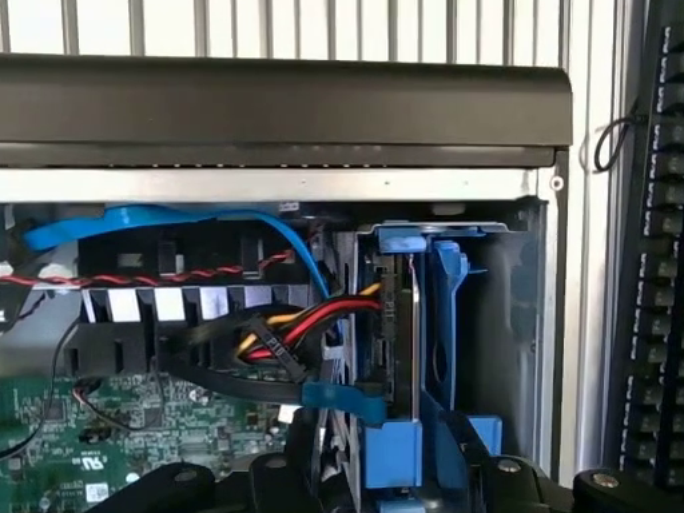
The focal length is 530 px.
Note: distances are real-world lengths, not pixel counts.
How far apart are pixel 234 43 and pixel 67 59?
0.19 meters

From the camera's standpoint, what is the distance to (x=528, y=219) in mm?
202

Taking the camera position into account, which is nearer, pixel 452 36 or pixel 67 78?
pixel 67 78

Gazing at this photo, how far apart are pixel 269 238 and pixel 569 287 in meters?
0.24

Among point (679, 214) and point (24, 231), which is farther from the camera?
point (679, 214)

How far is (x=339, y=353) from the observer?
25.3cm

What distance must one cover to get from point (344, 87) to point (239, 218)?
8.2 cm

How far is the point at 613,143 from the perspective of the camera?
37.8 centimetres

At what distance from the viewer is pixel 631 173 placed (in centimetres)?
37.4

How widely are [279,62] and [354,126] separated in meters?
0.03

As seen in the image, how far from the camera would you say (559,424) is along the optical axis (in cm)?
19.6

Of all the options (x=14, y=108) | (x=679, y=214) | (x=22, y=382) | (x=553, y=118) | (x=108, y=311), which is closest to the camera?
(x=14, y=108)

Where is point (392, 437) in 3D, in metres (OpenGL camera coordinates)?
(0.019, -0.070, -0.200)

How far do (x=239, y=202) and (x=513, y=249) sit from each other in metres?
0.12

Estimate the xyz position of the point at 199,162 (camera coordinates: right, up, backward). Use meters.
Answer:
(-0.047, 0.031, -0.174)

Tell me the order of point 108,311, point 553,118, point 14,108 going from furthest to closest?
point 108,311, point 553,118, point 14,108

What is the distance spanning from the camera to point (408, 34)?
1.164 ft

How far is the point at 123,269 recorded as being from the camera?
24.0cm

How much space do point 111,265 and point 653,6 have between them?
1.227 feet

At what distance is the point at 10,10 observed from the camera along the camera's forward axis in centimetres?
32.4

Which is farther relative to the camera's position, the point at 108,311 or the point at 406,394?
the point at 108,311

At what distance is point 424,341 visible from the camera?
0.24m

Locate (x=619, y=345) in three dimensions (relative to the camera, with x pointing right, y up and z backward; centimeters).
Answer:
(19.7, -6.3, -37.1)
